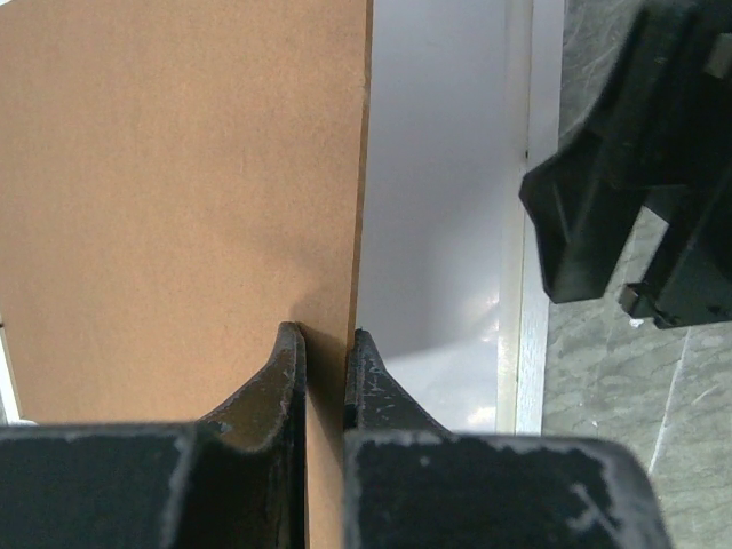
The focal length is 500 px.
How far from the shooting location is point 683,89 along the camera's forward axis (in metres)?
0.13

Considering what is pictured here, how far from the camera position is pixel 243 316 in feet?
0.54

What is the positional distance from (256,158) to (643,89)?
4.28 inches

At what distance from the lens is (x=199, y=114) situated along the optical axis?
0.17m

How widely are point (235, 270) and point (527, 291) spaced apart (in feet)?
0.63

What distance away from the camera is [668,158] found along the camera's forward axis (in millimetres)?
141

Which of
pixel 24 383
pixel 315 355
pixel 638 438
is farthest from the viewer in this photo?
pixel 24 383

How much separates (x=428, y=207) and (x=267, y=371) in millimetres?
216

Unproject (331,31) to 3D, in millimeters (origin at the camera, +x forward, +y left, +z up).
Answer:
(122, 9, 60)

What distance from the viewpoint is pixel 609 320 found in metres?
0.29

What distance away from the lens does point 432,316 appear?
314 mm

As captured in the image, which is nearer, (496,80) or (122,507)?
(122,507)

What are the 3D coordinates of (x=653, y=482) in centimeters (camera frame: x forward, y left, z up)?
(30.2, -17.7, -12.8)

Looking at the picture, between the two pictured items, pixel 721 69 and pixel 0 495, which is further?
pixel 721 69

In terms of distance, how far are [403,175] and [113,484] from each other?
27.9 centimetres

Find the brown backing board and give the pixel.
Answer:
(162, 195)

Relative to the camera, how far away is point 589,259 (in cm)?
17.0

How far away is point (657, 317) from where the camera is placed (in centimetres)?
16.4
